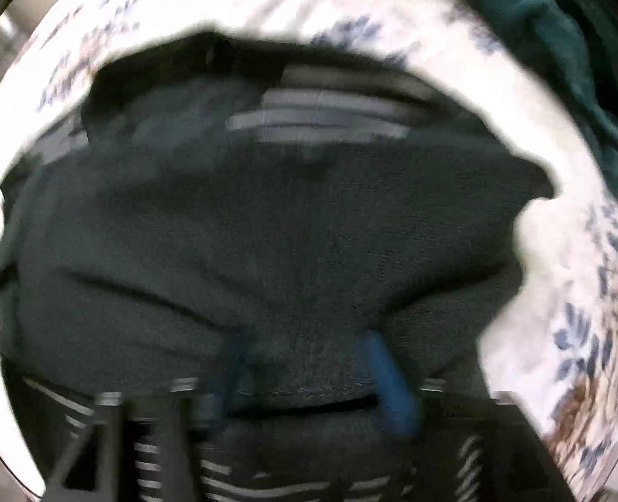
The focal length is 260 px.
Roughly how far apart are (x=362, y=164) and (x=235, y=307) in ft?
0.307

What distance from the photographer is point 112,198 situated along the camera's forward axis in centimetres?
12.0

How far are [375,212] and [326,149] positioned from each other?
4.2 centimetres

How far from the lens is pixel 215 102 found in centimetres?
13.3

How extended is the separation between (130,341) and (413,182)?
0.172 m

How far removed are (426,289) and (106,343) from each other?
0.173m

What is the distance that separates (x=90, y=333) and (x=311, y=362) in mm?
129

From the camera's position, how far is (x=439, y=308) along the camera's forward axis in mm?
114

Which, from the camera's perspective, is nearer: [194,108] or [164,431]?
[164,431]

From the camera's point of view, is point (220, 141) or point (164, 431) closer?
point (164, 431)

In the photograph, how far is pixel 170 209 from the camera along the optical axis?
0.120 metres

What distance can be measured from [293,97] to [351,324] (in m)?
0.128

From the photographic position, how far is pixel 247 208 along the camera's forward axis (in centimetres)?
12.2

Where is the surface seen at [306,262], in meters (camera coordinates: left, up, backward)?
(0.001, -0.005, -0.118)

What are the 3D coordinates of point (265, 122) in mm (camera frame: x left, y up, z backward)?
(24, 71, -131)

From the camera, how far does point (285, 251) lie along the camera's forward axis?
11.9 centimetres

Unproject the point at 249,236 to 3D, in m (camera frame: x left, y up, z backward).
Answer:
(0.028, 0.007, -0.120)

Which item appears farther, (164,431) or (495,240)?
(495,240)

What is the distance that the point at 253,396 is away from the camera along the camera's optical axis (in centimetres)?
10.5

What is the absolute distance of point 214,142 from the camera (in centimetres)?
12.8

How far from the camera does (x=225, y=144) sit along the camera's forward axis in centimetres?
12.8
